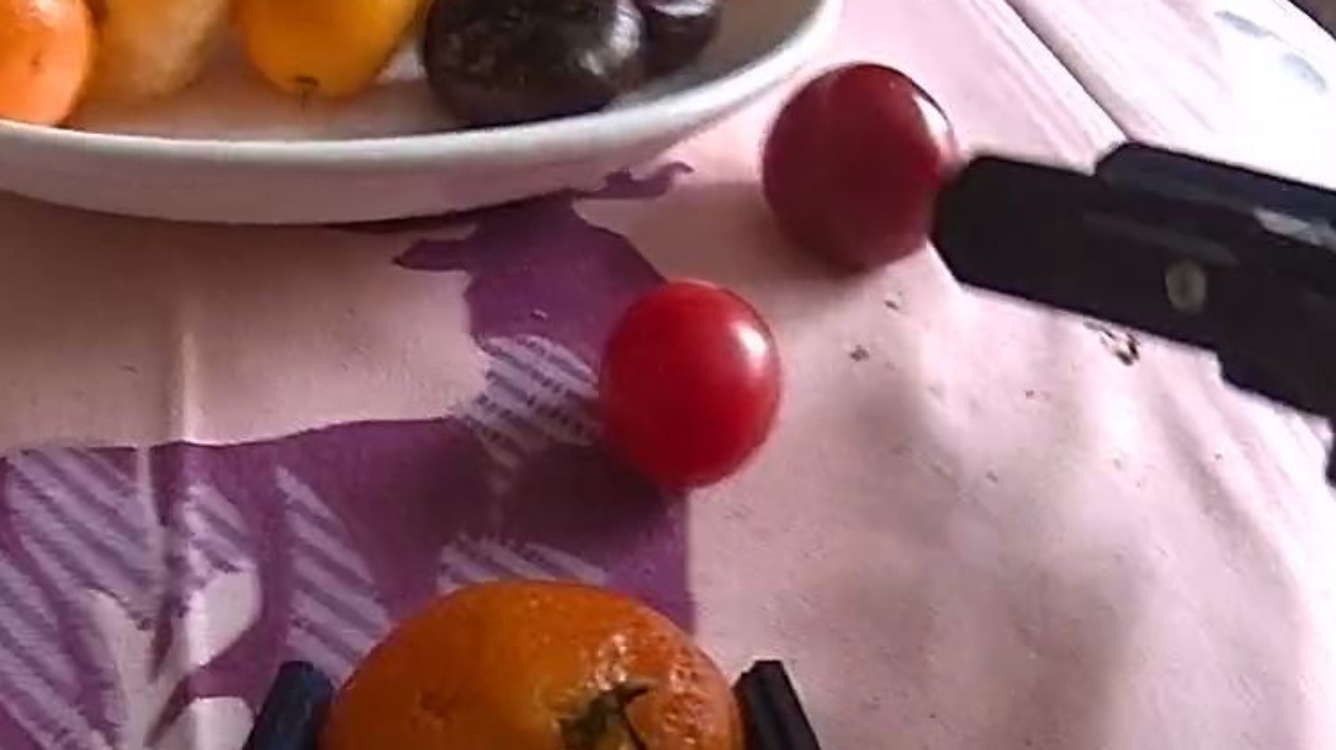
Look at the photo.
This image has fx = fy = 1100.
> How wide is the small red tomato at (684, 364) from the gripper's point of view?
About 0.026m
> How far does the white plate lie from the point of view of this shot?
About 0.144m
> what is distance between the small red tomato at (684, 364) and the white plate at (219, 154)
About 0.072m
